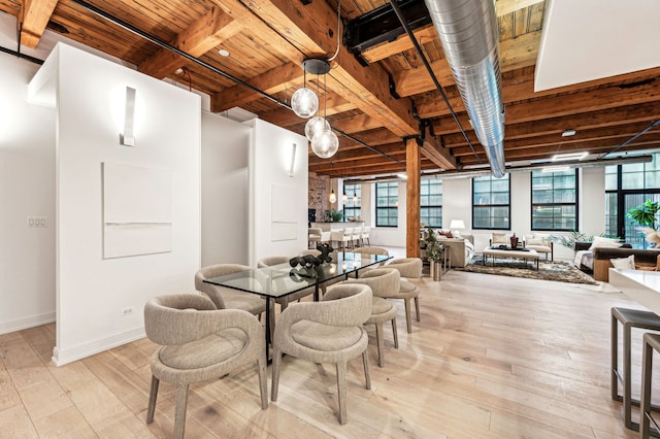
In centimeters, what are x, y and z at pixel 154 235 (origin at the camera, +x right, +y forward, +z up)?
(-188, 302, -17)

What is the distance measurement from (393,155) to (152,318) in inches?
281

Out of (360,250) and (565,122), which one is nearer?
(360,250)

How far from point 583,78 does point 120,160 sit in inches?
190

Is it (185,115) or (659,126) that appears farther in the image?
(659,126)

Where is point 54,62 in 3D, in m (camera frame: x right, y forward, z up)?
(-2.46, 2.51, 1.40)

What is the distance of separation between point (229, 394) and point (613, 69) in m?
4.54

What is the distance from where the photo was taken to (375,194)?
12477 mm

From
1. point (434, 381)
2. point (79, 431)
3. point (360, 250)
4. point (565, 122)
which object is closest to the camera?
point (79, 431)

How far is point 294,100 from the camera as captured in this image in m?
2.59

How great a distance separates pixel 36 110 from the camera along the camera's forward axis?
3.11m

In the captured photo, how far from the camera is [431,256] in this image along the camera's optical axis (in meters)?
5.57

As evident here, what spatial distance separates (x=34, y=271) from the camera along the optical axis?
3.13 meters

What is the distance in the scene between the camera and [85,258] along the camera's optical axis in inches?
101

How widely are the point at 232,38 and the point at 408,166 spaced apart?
3494 mm

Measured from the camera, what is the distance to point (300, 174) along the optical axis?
16.5ft

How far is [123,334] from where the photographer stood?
2.79m

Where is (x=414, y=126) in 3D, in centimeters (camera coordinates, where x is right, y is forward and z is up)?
(136, 454, 151)

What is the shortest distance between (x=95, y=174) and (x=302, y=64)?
2.19m

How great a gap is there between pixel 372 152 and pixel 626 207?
745 centimetres

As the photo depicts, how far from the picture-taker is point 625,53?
253 centimetres

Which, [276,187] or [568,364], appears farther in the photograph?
[276,187]

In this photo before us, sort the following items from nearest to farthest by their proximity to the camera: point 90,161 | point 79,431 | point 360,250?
point 79,431 → point 90,161 → point 360,250
